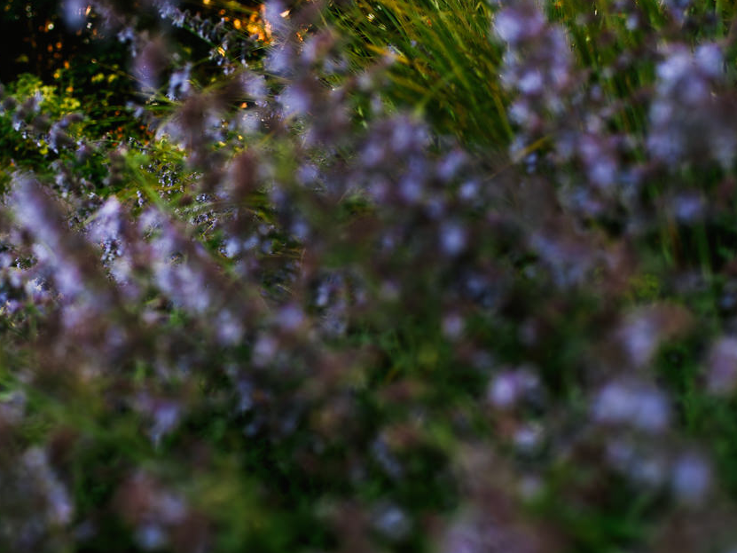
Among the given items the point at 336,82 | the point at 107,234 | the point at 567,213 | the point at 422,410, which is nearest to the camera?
the point at 422,410

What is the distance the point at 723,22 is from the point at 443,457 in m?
1.59

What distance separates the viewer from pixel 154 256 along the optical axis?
2.03 metres

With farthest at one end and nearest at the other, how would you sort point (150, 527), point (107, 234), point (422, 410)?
point (107, 234), point (422, 410), point (150, 527)

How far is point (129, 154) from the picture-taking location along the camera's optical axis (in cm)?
267

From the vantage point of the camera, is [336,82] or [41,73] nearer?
[336,82]

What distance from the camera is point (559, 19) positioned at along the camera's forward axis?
10.1 ft

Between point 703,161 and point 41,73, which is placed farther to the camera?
point 41,73

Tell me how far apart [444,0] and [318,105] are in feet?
5.56

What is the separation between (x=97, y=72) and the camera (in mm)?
12497

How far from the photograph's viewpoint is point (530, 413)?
1596 millimetres

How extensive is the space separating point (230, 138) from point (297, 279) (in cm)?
143

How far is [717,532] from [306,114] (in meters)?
1.26

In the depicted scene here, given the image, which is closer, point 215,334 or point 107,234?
point 215,334

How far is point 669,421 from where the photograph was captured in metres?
1.34

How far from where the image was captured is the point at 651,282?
189 cm

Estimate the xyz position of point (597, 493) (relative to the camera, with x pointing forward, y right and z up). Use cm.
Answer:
(127, 25, -24)

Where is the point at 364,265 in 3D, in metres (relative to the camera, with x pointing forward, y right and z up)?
(1.47, -0.01, 0.01)

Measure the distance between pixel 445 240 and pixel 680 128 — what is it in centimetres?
37

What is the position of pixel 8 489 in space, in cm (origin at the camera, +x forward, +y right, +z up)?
(136, -44, -26)

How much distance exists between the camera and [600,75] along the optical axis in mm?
2299

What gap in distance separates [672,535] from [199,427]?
1093 millimetres

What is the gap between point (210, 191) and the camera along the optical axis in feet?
7.23
